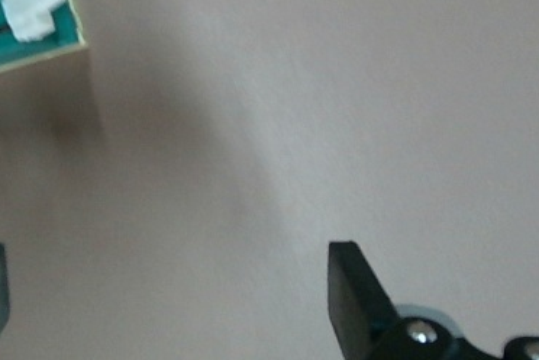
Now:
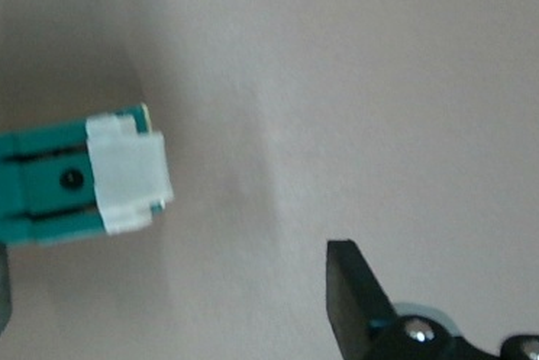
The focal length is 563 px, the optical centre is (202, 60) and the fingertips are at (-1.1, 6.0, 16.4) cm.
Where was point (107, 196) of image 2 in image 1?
[13, 9]
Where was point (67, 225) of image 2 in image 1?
out of view
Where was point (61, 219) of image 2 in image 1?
out of view
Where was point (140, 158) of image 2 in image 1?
out of view
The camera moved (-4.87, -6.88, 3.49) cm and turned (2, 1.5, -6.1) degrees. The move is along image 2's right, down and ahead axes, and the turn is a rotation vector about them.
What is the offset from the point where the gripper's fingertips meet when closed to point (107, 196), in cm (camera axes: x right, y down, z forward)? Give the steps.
Same point in image 1: (13, 9)
Lens distortion: small
With the camera's turn undone = (13, 9) rotated by (-2, -1.5, 6.1) degrees = (3, 8)
Shift in y = 8 − 196 = -188 px
Pixels from centre = 8 − 60 = -52 px
Depth = (focal length × move down − pixels from centre × move ahead) / shift = (563 × (-6.88) − (-52) × 3.49) / (-188) = (-3873.44 − (-181.48)) / (-188) = -3691.96 / (-188) = 19.6 cm
Right of the camera = (x − centre x) × depth / focal length = (107 − 202) × 19.6 / 563 = -3.3 cm
Down from the camera = (y − centre y) × depth / focal length = (196 − 60) × 19.6 / 563 = 4.7 cm
From the fingertips = (right, down, depth) − fingertips = (-3.3, 4.7, 19.6) − (-1.1, 6.0, 16.4) = (-2.2, -1.3, 3.2) cm
Between the fingers? no
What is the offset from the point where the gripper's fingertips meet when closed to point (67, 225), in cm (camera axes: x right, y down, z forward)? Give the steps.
Same point in image 1: out of view, so can't triangulate
Depth ≈ 20.4 cm
Right of the camera = (x − centre x) × depth / focal length = (67 − 202) × 20.4 / 563 = -4.9 cm
Down from the camera = (y − centre y) × depth / focal length = (225 − 60) × 20.4 / 563 = 6.0 cm
From the fingertips = (right, down, depth) − fingertips = (-4.9, 6.0, 20.4) − (-1.1, 6.0, 16.4) = (-3.8, 0.0, 4.0) cm
Between the fingers? no
